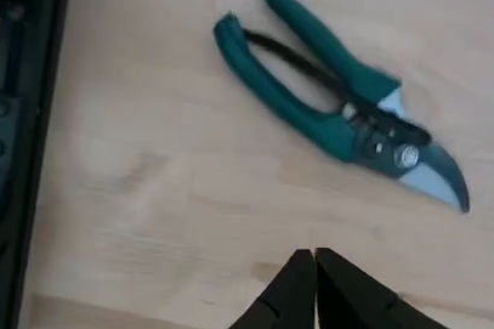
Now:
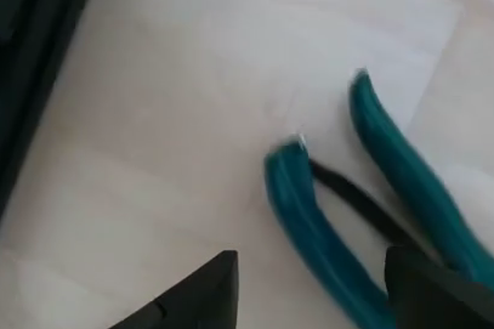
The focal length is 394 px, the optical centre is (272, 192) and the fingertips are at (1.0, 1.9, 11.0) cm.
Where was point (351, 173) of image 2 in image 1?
[272, 33]
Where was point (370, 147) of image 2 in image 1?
[278, 12]
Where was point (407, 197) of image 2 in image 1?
[308, 40]
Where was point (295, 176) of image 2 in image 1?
[234, 36]
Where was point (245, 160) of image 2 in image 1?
[199, 35]
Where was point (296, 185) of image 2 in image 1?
[236, 41]
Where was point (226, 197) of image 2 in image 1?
[192, 61]
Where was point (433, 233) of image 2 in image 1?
[329, 61]
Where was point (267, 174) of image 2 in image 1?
[217, 38]
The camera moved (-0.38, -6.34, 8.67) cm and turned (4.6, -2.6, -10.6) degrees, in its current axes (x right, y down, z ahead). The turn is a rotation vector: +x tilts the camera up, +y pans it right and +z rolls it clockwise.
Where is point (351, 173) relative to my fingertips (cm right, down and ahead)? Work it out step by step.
Same point in image 1: (272, 33)
Lens distortion: small
With the camera's turn undone = (272, 33) rotated by (-4.6, 2.6, 10.6) degrees = (315, 72)
Parallax in y = 72 − 173 = -101 px
Pixels from centre = 72 − 192 = -120 px
Depth = (focal length × move down − pixels from centre × move ahead) / parallax = (394 × (-6.34) − (-120) × 8.67) / (-101) = (-2497.96 − (-1040.4)) / (-101) = -1457.56 / (-101) = 14.4 cm
Right of the camera = (x − centre x) × depth / focal length = (351 − 272) × 14.4 / 394 = 2.9 cm
Down from the camera = (y − centre y) × depth / focal length = (173 − 192) × 14.4 / 394 = -0.7 cm
Offset = (right, down, depth) − fingertips = (2.9, -0.7, 14.4) − (1.0, 1.9, 11.0) = (1.9, -2.6, 3.4) cm
Between the fingers? no
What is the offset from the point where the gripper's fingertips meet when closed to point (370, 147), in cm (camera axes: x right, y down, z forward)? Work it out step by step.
Same point in image 1: (278, 12)
Lens distortion: small
With the camera's turn undone = (278, 12) rotated by (-4.6, 2.6, 10.6) degrees = (325, 54)
Parallax in y = 54 − 147 = -93 px
Pixels from centre = 54 − 192 = -138 px
Depth = (focal length × move down − pixels from centre × move ahead) / parallax = (394 × (-6.34) − (-138) × 8.67) / (-93) = (-2497.96 − (-1196.46)) / (-93) = -1301.5 / (-93) = 14.0 cm
Right of the camera = (x − centre x) × depth / focal length = (370 − 272) × 14.0 / 394 = 3.5 cm
Down from the camera = (y − centre y) × depth / focal length = (147 − 192) × 14.0 / 394 = -1.6 cm
Offset = (right, down, depth) − fingertips = (3.5, -1.6, 14.0) − (1.0, 1.9, 11.0) = (2.5, -3.5, 3.0) cm
Between the fingers? no
